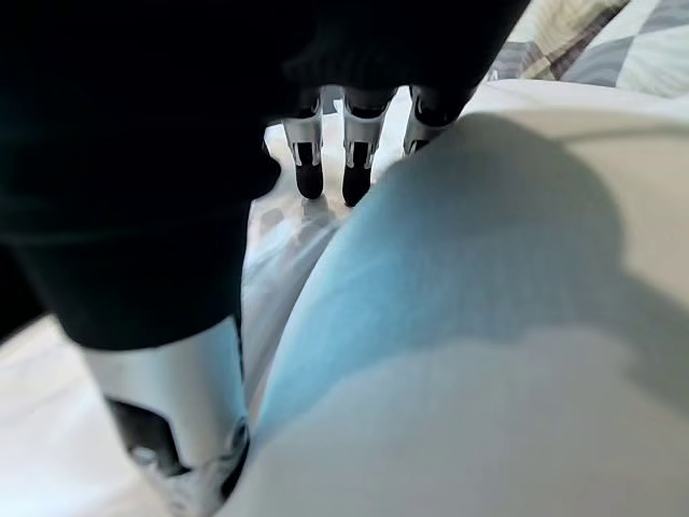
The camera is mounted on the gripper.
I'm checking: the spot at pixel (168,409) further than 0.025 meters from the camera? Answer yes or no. Yes
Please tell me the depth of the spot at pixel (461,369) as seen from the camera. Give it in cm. 7.0 centimeters
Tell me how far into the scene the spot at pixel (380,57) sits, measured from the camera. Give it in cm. 6.7 centimeters
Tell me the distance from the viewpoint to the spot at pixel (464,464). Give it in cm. 6.0 centimeters
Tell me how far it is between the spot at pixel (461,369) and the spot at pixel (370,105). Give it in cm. 11.4 centimeters
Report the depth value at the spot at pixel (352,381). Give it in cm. 7.4 centimeters
